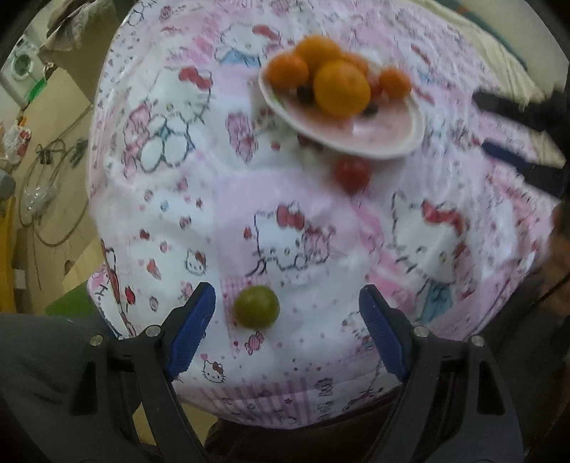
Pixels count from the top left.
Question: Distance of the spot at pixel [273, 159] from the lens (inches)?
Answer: The camera is 7.4 inches from the spot at pixel [273, 159].

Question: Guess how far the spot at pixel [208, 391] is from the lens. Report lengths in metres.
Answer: About 0.124 metres from the camera.

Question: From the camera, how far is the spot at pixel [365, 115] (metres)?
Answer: Looks like 0.222 metres.

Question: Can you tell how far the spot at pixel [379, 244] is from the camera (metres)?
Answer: Somewhere near 0.182 metres.

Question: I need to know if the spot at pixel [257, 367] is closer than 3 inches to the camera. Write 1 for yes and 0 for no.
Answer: 0

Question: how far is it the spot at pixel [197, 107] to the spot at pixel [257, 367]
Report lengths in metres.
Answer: Best guess: 0.227 metres.

